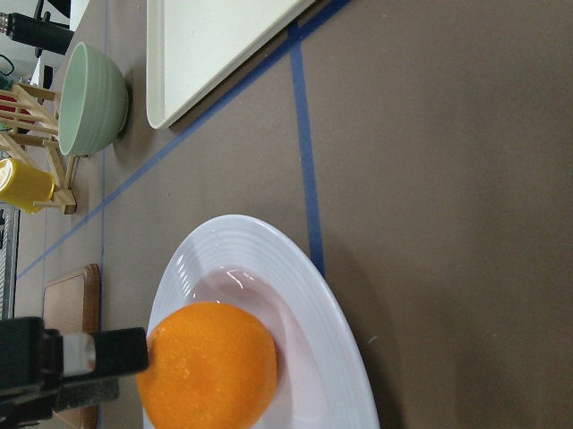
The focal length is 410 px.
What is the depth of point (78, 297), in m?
0.56
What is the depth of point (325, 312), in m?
0.17
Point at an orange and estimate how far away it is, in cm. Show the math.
Location: (209, 377)
Endpoints: (149, 365), (276, 365)
Apparent span = 276 - 149 = 127 px
Physical span ≈ 6.5 cm
Depth = focal length × physical span / apparent span = 410 × 6.5 / 127 = 21.0 cm
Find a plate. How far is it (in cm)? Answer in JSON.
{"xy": [237, 261], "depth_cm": 23.6}
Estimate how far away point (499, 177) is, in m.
0.16
